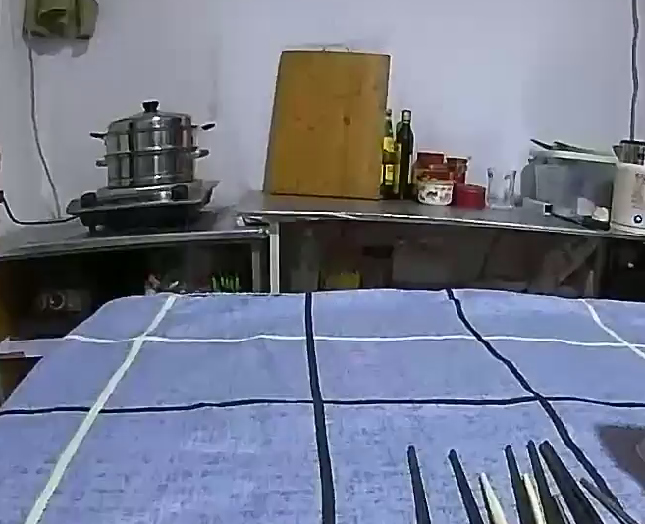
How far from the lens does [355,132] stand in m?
1.703

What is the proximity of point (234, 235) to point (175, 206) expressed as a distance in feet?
0.526

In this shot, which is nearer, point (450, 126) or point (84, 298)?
point (84, 298)

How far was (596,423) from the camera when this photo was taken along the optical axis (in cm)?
38.7

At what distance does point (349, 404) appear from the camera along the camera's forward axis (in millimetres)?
417

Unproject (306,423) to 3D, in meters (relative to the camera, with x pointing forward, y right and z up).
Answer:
(0.391, -0.011, -0.107)

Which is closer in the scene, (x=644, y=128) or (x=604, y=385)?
(x=604, y=385)

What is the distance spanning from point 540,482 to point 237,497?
17.5cm

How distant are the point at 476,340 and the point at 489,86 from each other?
138.6 cm

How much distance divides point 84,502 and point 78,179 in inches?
64.42

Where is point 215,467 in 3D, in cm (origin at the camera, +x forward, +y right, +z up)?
(33.7, -6.4, -11.8)

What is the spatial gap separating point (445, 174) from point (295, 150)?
1.401ft

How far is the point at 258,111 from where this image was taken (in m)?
1.752

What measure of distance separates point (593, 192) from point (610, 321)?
105.4 centimetres

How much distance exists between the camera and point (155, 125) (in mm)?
1435

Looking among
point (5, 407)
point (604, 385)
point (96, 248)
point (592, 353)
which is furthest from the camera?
point (96, 248)

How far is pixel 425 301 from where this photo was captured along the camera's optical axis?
2.233 ft

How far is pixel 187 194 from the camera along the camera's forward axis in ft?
4.446

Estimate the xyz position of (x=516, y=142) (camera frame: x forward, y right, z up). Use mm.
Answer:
(1779, 579, 389)

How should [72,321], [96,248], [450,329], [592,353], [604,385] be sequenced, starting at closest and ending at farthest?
[604,385]
[592,353]
[450,329]
[96,248]
[72,321]

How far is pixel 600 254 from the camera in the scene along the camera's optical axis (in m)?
1.712

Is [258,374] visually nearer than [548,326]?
Yes

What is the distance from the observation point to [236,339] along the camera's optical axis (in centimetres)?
56.1
